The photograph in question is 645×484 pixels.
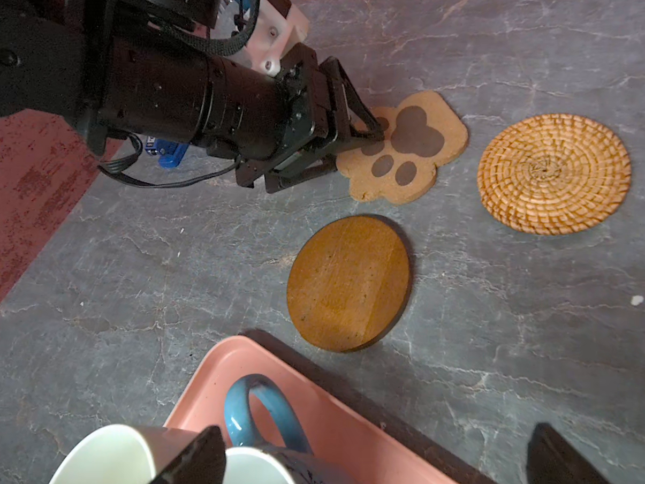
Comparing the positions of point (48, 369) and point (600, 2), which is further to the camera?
point (48, 369)

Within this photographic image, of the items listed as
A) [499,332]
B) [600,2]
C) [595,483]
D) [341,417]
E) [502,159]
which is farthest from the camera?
[600,2]

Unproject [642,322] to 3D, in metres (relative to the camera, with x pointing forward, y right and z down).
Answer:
(0.196, 0.197, 0.046)

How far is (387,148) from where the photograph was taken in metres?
0.343

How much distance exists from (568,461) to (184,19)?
237 millimetres

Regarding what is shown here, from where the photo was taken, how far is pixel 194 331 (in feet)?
1.191

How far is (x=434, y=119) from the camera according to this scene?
1.087 feet

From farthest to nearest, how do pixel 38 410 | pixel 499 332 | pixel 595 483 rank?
1. pixel 38 410
2. pixel 499 332
3. pixel 595 483

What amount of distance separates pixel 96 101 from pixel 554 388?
29.6 centimetres

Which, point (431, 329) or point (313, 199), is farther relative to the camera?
point (313, 199)

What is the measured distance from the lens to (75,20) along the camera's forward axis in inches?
7.02

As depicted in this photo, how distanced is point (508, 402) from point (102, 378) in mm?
379

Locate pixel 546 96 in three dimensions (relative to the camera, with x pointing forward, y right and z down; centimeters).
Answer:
(29.2, 19.7, -12.0)

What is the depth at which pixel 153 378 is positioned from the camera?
0.361m

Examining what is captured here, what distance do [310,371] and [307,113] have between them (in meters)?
0.182

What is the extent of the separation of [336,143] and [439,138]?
0.112 meters

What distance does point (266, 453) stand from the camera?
16.4 cm

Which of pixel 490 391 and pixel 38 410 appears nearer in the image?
pixel 490 391

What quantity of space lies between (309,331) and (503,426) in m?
0.151

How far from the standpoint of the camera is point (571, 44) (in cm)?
30.1

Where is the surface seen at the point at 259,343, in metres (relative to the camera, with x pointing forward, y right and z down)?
(0.323, -0.052, 0.082)

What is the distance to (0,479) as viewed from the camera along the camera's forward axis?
1.291 ft

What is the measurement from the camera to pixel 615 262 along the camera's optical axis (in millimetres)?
216
